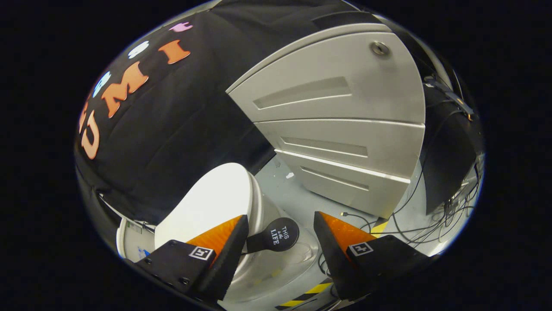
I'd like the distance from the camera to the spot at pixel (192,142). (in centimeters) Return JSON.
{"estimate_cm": 96.2}
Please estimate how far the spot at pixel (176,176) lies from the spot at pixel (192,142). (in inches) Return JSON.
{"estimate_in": 15.4}
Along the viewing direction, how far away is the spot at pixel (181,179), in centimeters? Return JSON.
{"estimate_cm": 102.4}
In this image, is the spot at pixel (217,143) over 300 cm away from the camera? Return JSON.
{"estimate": false}
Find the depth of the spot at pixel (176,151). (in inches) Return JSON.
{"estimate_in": 35.3}
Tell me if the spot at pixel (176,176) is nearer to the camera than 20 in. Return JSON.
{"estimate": false}
